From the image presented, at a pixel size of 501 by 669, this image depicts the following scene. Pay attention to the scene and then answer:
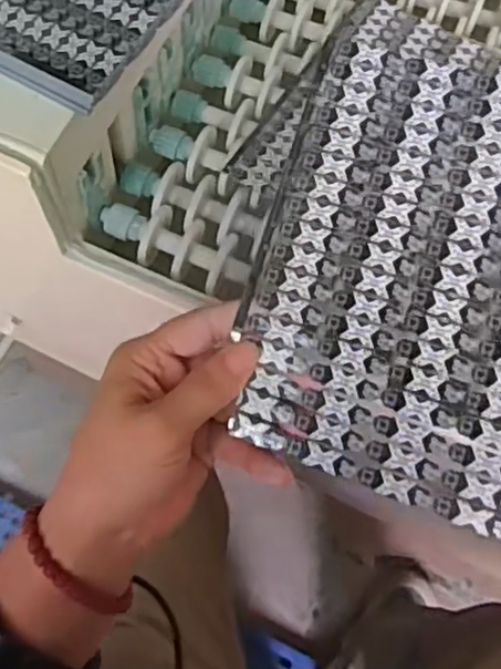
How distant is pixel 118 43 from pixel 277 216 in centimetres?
12.7

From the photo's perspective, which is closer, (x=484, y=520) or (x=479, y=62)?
(x=484, y=520)

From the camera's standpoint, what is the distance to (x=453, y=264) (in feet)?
1.111

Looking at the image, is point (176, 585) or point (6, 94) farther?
point (176, 585)

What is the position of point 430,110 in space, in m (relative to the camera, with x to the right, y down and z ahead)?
(0.085, -0.107, 0.336)

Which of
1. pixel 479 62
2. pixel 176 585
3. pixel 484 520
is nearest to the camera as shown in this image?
pixel 484 520

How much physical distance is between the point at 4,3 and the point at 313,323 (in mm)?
240

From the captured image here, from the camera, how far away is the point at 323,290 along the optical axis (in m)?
0.346

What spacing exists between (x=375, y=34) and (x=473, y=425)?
0.305 meters

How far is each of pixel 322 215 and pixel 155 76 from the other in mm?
185

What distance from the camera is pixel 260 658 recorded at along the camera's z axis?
1.224 meters

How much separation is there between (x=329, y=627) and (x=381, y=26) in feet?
3.352

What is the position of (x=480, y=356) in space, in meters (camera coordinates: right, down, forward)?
(0.100, 0.006, 0.339)

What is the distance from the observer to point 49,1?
0.368m

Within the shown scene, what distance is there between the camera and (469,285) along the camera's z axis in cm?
33.8

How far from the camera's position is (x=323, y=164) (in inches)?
13.46

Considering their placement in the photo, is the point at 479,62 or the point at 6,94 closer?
the point at 6,94

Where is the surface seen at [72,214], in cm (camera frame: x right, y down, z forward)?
(-10.8, -7.4, 43.0)

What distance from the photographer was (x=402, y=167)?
339 mm

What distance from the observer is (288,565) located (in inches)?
51.59

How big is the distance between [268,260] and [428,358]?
0.271 ft

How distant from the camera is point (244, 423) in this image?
35.2 cm

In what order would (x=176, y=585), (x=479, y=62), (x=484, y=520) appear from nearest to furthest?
1. (x=484, y=520)
2. (x=479, y=62)
3. (x=176, y=585)
